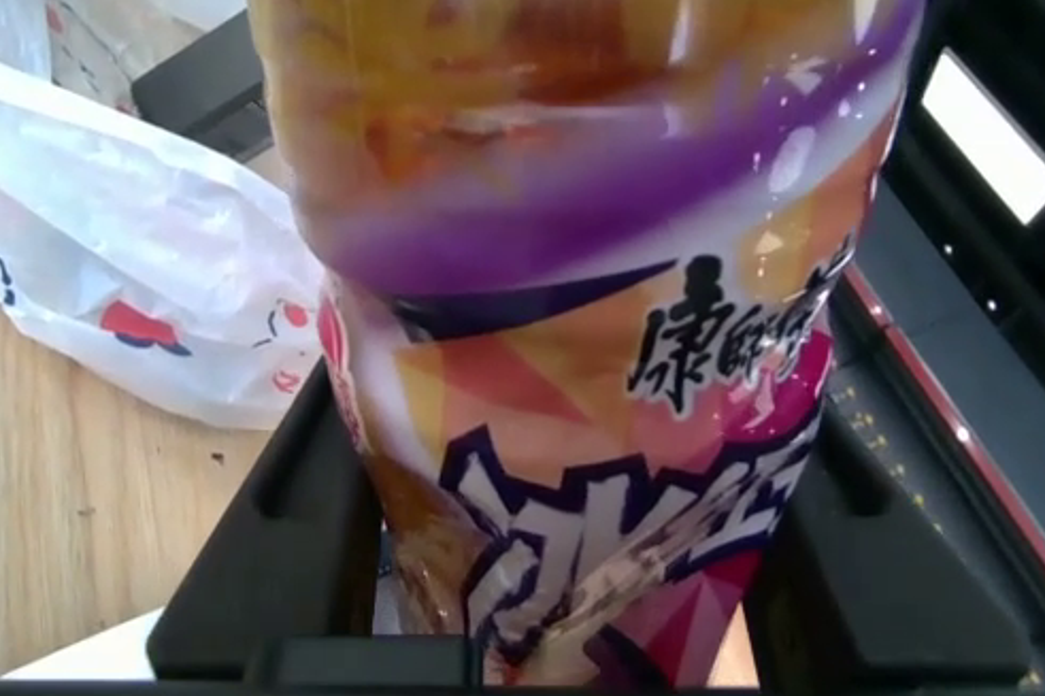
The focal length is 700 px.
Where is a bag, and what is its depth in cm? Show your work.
Pixel: (130, 243)
Opposite edges: (2, 305), (101, 107)
Apparent size = √((101 − 2)² + (305 − 107)²) = 221 px
Physical size ≈ 6.0 cm
Depth = focal length × physical size / apparent size = 700 × 6.0 / 221 = 19.0 cm
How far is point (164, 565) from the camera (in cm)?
21.0
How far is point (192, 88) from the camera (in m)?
0.318
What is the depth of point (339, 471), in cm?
8.4
